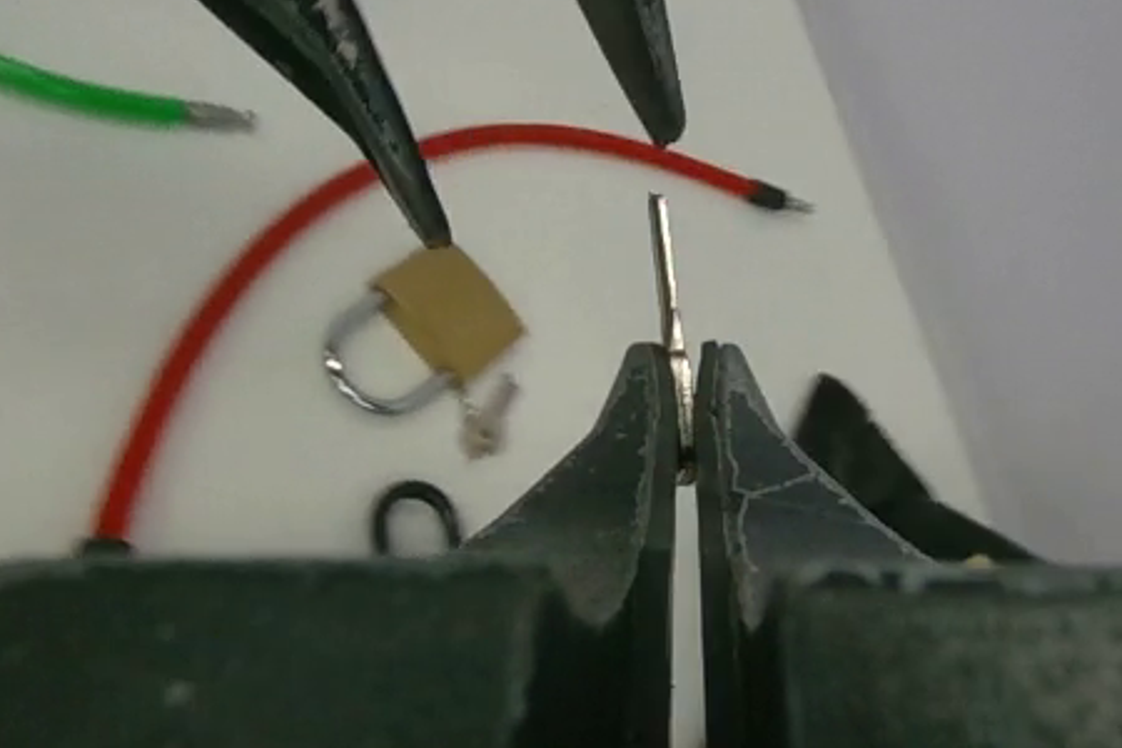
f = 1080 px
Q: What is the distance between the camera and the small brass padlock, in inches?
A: Looks like 20.6 inches.
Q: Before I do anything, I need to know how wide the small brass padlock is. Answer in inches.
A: My estimate is 2.5 inches.
